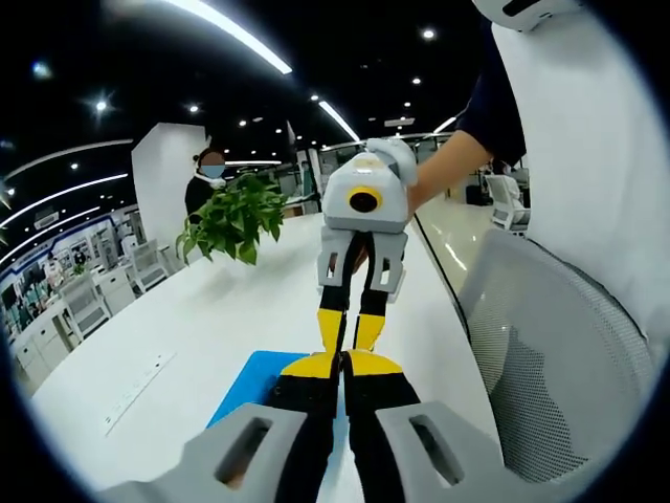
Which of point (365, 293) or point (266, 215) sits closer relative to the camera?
point (365, 293)

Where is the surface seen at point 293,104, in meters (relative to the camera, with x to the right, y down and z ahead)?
(-0.881, -2.851, 3.496)

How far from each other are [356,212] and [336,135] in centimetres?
577.4

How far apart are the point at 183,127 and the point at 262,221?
11.304 ft

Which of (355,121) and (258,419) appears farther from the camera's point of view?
(355,121)

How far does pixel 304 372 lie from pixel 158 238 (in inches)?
128.01

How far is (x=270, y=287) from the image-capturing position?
0.62m

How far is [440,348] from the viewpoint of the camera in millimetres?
294

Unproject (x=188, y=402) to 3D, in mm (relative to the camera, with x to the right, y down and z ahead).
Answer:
(-243, 242, 231)

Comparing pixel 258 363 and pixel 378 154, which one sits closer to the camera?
pixel 378 154

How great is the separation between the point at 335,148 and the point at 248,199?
524.8 centimetres

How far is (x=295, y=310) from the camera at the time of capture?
1.577ft

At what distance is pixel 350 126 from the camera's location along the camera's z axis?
4.87m

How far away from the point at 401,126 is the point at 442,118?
1206mm

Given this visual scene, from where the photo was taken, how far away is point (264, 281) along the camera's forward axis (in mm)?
671

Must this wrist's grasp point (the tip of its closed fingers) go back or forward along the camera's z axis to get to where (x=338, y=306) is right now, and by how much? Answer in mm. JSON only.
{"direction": "forward", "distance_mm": 64}

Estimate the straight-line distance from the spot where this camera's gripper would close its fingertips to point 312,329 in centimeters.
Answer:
30.8

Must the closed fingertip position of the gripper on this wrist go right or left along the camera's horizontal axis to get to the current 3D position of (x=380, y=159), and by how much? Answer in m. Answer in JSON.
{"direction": "right", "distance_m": 0.032}

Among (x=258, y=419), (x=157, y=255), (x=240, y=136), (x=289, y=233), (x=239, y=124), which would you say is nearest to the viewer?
(x=258, y=419)

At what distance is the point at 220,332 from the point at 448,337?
0.46m

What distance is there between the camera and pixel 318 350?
34.7 centimetres

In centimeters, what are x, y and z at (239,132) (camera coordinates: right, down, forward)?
(-211.2, -253.0, 381.8)

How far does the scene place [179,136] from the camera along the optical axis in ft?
7.88

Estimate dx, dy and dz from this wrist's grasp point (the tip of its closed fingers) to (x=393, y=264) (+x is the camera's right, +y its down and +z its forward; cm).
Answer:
(4.5, -4.8, 7.9)

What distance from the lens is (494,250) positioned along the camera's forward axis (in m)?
0.31

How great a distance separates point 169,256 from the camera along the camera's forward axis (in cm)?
232.9

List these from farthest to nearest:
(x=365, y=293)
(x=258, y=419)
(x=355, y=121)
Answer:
1. (x=355, y=121)
2. (x=365, y=293)
3. (x=258, y=419)
